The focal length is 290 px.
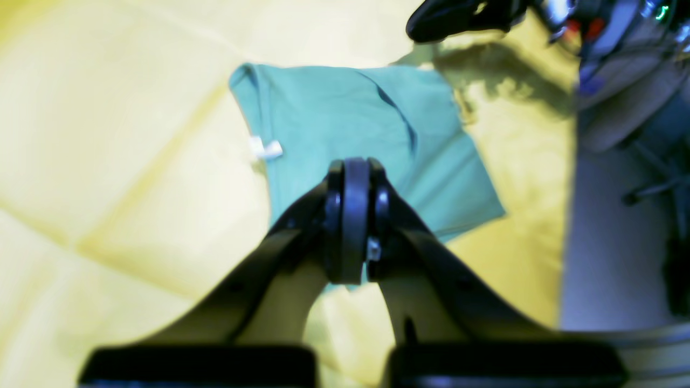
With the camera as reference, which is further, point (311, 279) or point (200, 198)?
point (200, 198)

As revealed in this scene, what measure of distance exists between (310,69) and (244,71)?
65mm

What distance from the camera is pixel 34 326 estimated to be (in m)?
0.169

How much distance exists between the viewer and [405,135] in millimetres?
304

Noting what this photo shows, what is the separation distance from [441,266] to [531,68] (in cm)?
48.4

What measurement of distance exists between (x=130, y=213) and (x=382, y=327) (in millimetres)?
205

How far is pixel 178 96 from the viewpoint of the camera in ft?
0.809

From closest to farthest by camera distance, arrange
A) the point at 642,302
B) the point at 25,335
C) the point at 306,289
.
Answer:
the point at 306,289
the point at 25,335
the point at 642,302

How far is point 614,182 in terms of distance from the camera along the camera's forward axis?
148.4cm

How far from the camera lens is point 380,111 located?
307mm

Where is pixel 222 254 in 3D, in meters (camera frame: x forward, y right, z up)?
(0.215, -0.095, -0.042)

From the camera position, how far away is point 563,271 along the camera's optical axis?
1.011 ft

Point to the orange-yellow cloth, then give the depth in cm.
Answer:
(118, 161), 21.5 cm

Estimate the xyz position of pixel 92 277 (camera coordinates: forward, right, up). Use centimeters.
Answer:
(18.6, -16.7, -5.2)

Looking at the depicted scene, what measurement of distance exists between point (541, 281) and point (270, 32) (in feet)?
1.230

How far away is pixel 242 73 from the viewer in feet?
0.898

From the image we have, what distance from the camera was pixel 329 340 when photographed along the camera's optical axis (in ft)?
0.717

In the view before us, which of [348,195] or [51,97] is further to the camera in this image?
[51,97]

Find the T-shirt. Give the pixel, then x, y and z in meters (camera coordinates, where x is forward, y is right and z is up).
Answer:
[351, 129], at (0.289, 0.000, 0.067)
